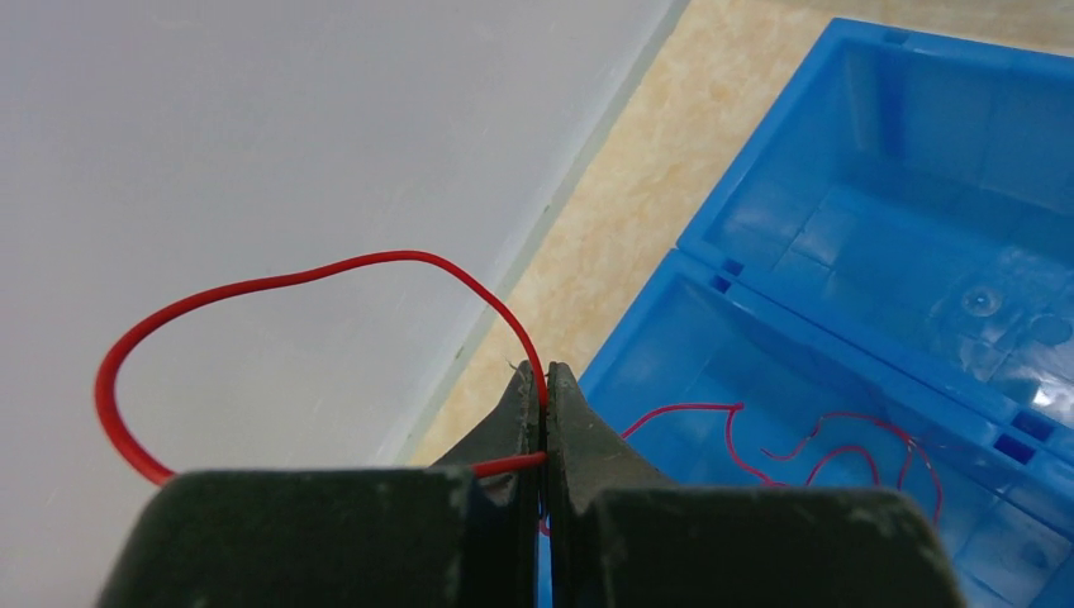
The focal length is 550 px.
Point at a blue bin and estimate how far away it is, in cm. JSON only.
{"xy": [859, 291], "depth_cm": 34.7}
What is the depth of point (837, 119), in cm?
32.9
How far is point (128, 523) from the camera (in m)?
0.398
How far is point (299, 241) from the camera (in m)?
0.394
